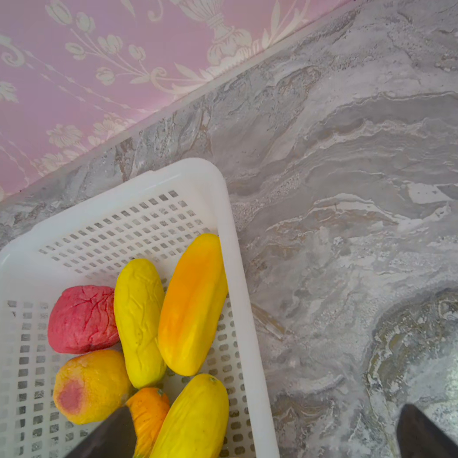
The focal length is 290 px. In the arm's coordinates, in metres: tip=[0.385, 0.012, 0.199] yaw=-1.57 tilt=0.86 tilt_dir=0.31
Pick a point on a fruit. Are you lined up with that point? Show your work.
Fruit: pixel (187, 307)
Where the gripper would land, going straight down: (330, 383)
Gap right in the picture ~ -0.116 m
Gap up in the picture ~ 0.062 m
Picture right, in the arm's axes = (cos(yaw), sin(yaw)) = (cos(-1.57), sin(-1.57)) = (0.001, -1.000)
Picture up, in the arm's axes = (-sin(yaw), cos(yaw)) = (1.000, 0.001)
Move = gap right * picture right + gap up * picture up = -0.116 * (0.001, -1.000) + 0.062 * (1.000, 0.001) = (0.062, 0.116) m
Goal = tip + move = (0.385, 0.012) + (0.062, 0.116) = (0.447, 0.128) m
Distance to move = sqrt(0.062**2 + 0.116**2) = 0.132 m
Lined up (within 0.02 m)? 0.132 >= 0.02, so no
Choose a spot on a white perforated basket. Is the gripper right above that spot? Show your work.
White perforated basket: pixel (114, 212)
Where the gripper would land, going straight down: (330, 383)
Gap right in the picture ~ -0.170 m
Gap up in the picture ~ 0.139 m
Picture right, in the arm's axes = (cos(yaw), sin(yaw)) = (cos(-1.57), sin(-1.57)) = (0.001, -1.000)
Picture up, in the arm's axes = (-sin(yaw), cos(yaw)) = (1.000, 0.001)
Move = gap right * picture right + gap up * picture up = -0.170 * (0.001, -1.000) + 0.139 * (1.000, 0.001) = (0.139, 0.170) m
Goal = tip + move = (0.385, 0.012) + (0.139, 0.170) = (0.524, 0.182) m
Distance to move = sqrt(0.139**2 + 0.170**2) = 0.220 m
Lined up (within 0.02 m)? 0.220 >= 0.02, so no
